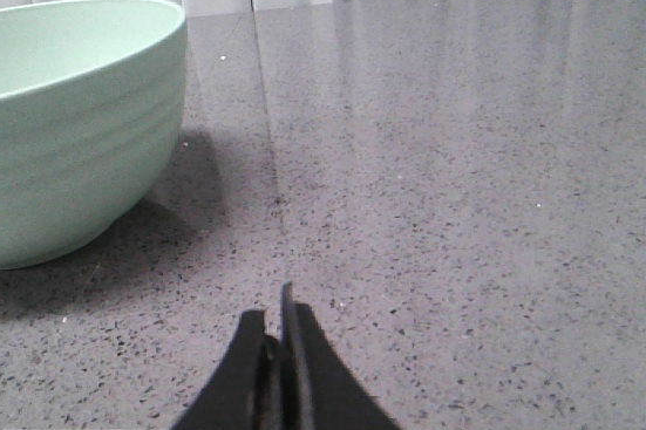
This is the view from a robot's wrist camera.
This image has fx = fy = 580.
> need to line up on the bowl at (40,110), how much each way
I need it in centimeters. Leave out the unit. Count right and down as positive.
[-8.3, -2.7]
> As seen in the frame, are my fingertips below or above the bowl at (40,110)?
below
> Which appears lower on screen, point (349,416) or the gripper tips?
point (349,416)
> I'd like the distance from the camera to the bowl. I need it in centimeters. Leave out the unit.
20.3
